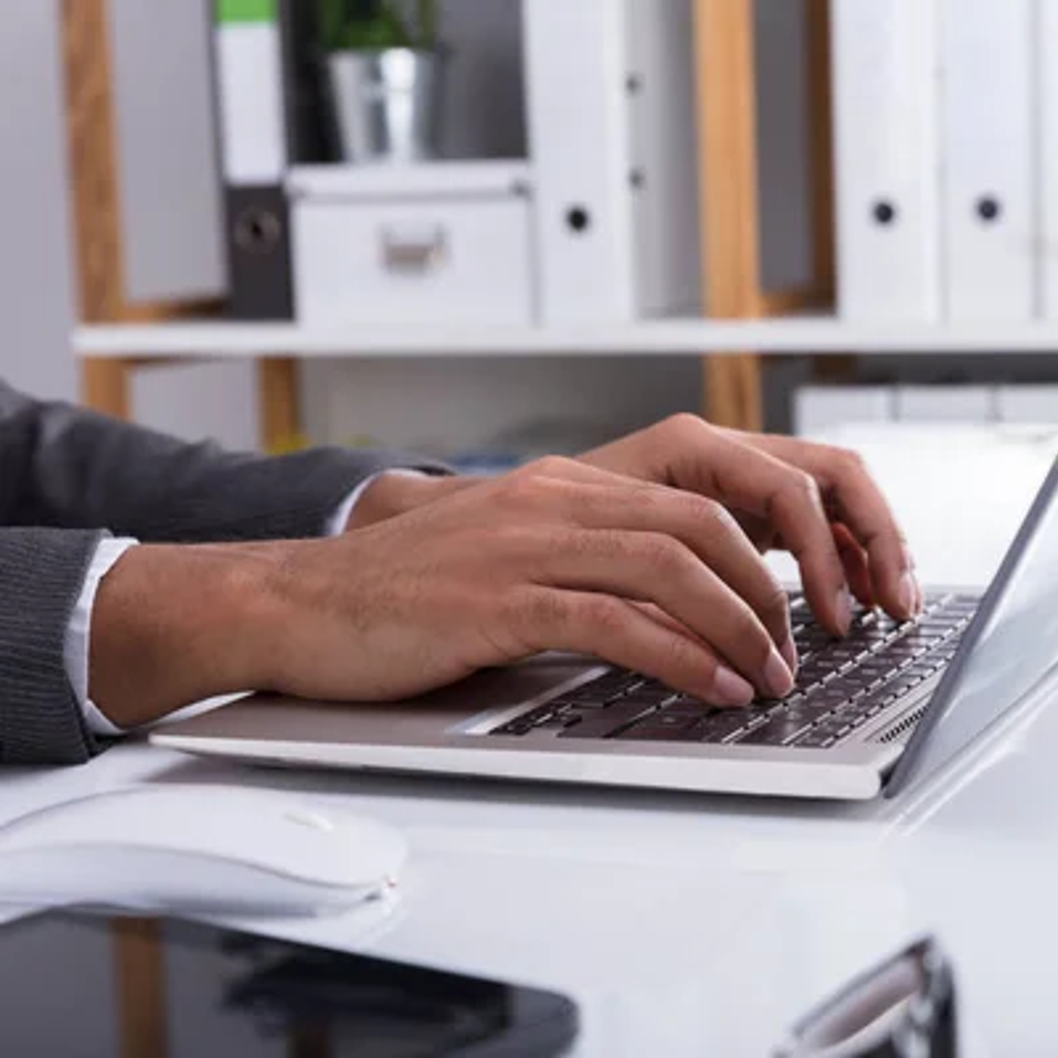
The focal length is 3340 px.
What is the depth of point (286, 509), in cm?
134.4
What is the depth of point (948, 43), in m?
2.35
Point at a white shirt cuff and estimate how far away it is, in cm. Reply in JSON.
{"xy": [83, 630], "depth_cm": 109.2}
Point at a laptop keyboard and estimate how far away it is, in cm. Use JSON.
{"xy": [773, 723], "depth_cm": 104.7}
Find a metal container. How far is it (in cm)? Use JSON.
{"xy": [384, 104], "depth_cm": 260.9}
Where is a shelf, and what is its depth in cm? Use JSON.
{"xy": [614, 337], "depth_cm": 251.5}
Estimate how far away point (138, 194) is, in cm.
305.4
